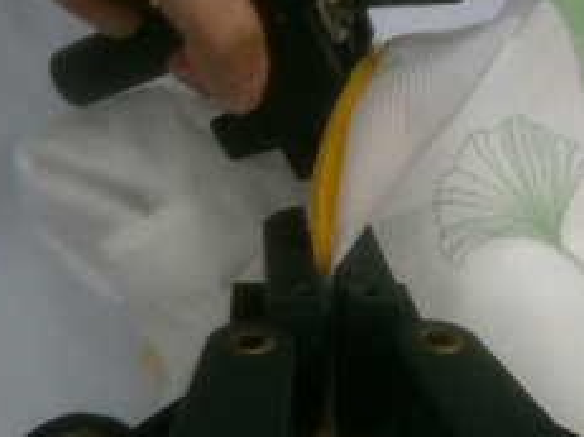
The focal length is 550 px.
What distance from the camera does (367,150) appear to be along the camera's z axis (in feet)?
0.361

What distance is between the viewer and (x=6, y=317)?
0.653 ft

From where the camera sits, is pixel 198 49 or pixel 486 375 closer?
pixel 486 375

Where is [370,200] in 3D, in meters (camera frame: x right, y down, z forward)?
(0.015, -0.003, 0.107)

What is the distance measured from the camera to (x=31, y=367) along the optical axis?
0.649 ft

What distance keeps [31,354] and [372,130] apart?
158mm

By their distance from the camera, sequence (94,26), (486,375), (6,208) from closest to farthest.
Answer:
(486,375) < (94,26) < (6,208)

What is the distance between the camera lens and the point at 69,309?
0.209 m

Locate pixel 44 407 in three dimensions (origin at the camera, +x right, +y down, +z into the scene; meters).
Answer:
(-0.091, 0.069, 0.196)

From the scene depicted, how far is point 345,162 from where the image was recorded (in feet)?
0.351

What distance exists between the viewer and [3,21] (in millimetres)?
231

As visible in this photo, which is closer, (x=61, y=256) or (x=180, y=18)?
(x=180, y=18)

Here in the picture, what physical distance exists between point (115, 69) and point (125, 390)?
0.396ft

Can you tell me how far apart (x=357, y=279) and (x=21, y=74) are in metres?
0.203

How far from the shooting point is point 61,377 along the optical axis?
0.660 ft

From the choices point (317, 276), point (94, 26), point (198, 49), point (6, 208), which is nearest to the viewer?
point (317, 276)

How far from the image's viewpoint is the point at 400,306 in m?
0.080

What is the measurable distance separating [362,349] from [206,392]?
0.090ft

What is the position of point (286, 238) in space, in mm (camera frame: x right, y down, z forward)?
(-1, 4, 100)

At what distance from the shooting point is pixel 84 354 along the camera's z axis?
20.7cm

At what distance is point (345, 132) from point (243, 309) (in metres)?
0.044
